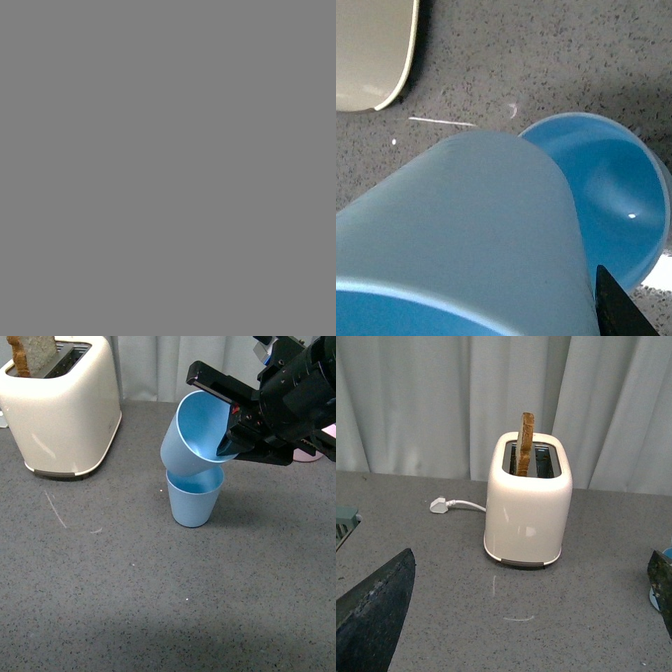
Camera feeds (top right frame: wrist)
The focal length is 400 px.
The camera depth at the standing cup at x=619, y=202 is 21.9 centimeters.
Straight-line distance, the standing cup at x=619, y=202 to point x=644, y=82: 7.0 centimeters.
The held cup at x=445, y=230 has a depth from the camera of 7.5 centimeters.
The z-distance from the camera to point x=501, y=78 is 27.8 centimeters.
Relative to the camera, point x=340, y=235 sits at a depth of 7.3 centimeters.
Measured in 3D, the distance from the held cup at x=445, y=230 to point x=663, y=103 is 17.8 centimeters.
